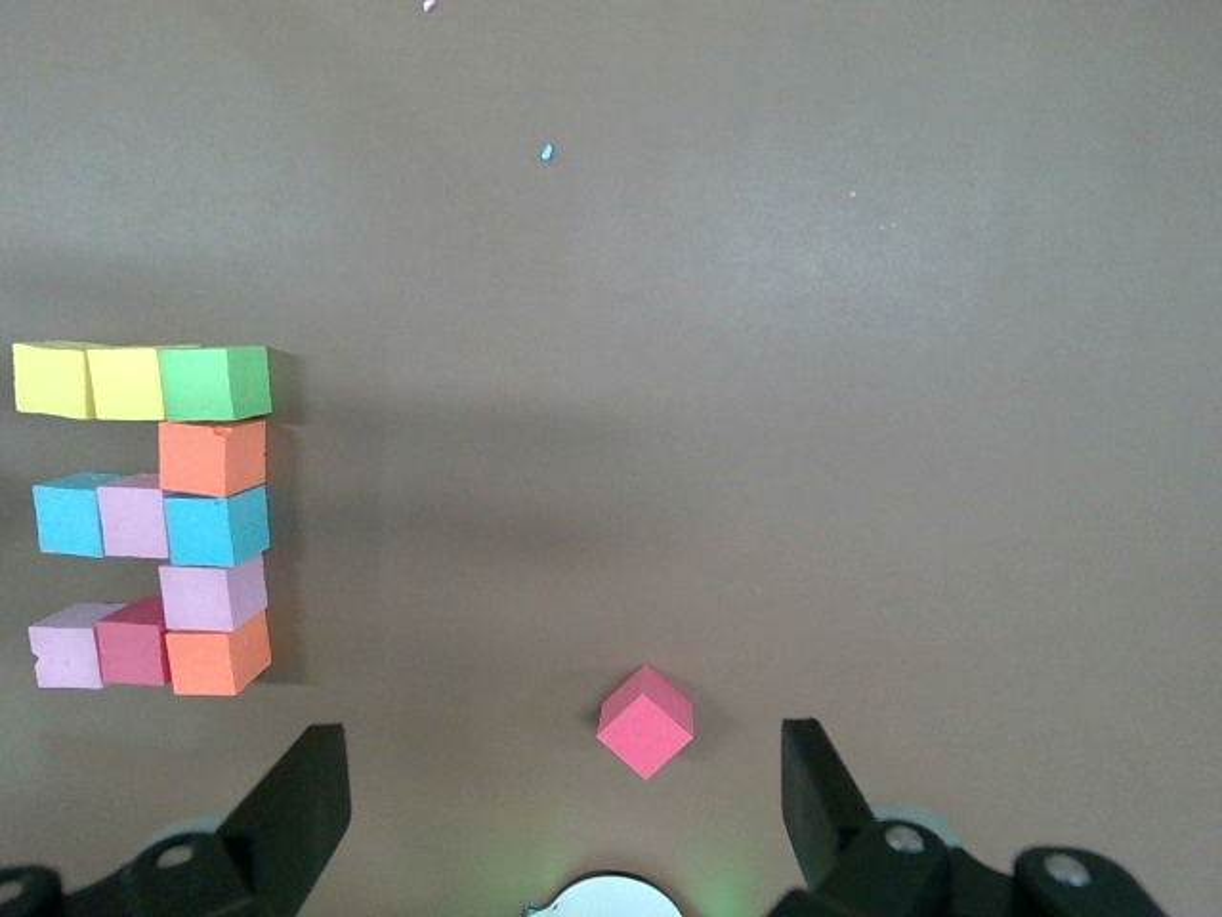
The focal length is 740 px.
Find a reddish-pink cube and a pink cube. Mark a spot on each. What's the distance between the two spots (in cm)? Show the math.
Reddish-pink cube: at (134, 658), depth ≈ 66.3 cm
Pink cube: at (646, 725), depth ≈ 63.2 cm
Gap in the image plane ≈ 46.5 cm
Depth gap = 66.3 - 63.2 = 3.1 cm
Total distance = √(gap in the image plane² + depth gap²) = √(46.5² + 3.1²) = 46.6 cm
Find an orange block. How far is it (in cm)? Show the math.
Position in the image: (210, 663)
Edges: (215, 632), (227, 694)
Size in the image = √((227 - 215)² + (694 - 632)²) = 63 px
Physical size ≈ 5.9 cm
Distance from the camera = focal length · physical size / size in the image = 740 · 5.9 / 63 = 69.3 cm
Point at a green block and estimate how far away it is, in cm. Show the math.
Position in the image: (214, 383)
Edges: (214, 347), (217, 420)
Size in the image = √((217 - 214)² + (420 - 347)²) = 73 px
Physical size ≈ 5.9 cm
Distance from the camera = focal length · physical size / size in the image = 740 · 5.9 / 73 = 59.8 cm
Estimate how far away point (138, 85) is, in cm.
62.1
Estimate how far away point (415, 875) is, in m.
0.754
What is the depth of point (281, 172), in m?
0.625
